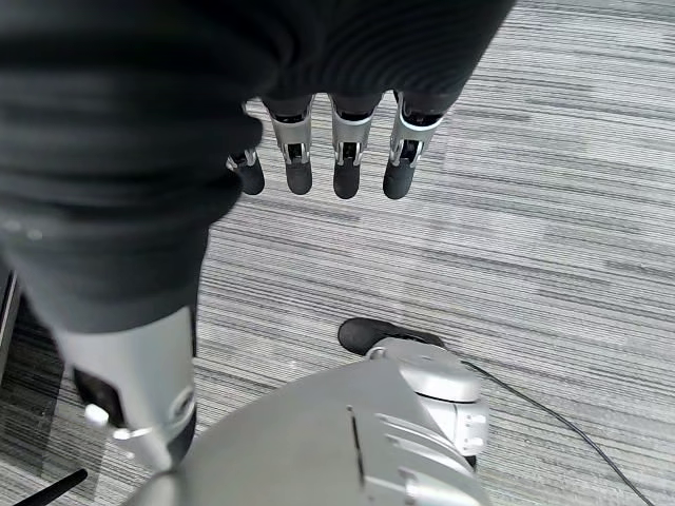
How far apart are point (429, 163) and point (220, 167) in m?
0.580

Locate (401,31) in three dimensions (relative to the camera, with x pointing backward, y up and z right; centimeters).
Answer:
(-6.5, 4.6, 1.5)

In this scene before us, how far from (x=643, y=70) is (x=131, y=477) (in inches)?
45.74

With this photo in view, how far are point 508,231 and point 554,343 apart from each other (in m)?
0.189

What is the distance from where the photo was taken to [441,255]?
0.565 meters

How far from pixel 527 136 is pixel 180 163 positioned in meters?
0.645

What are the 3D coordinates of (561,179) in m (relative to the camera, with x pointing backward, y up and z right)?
(-0.534, 0.143, 0.385)

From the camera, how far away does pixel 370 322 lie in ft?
1.896

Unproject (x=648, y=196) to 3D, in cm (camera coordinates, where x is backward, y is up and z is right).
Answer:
(-50.8, 11.2, 50.4)

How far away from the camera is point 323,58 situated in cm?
6.8

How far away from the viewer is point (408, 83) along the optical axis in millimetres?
81

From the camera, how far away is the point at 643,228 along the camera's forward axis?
0.508 m

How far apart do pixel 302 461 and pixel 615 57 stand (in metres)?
0.755

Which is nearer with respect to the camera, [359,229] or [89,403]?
[89,403]

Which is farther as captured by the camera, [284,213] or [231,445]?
[284,213]

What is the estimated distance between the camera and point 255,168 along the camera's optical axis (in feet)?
0.512

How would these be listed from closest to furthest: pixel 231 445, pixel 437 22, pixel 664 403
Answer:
1. pixel 437 22
2. pixel 231 445
3. pixel 664 403

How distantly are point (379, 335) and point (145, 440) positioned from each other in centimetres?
51.7

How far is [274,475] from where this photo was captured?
0.290 ft

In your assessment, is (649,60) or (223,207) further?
(649,60)

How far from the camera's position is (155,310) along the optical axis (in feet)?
0.198

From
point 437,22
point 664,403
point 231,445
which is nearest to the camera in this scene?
point 437,22

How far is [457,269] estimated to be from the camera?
0.558m
